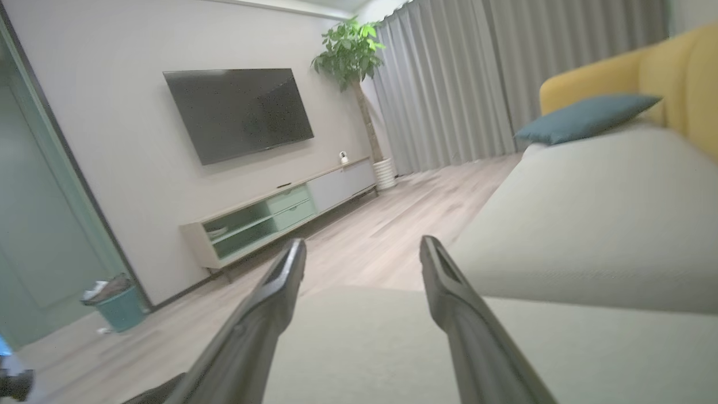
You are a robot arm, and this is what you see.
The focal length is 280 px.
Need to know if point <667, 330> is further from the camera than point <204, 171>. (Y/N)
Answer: N
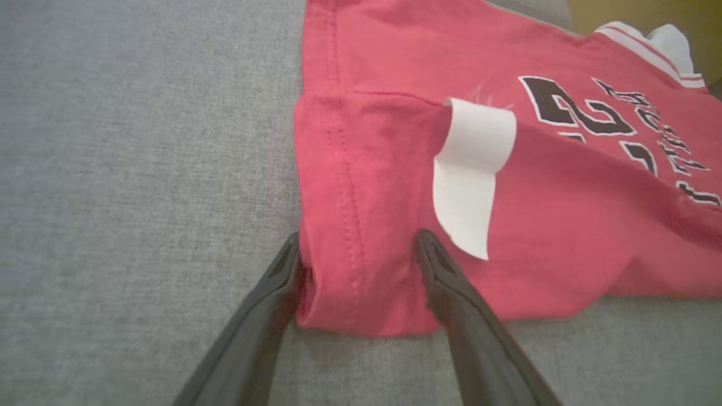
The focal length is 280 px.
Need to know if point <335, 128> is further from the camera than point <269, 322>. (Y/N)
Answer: Y
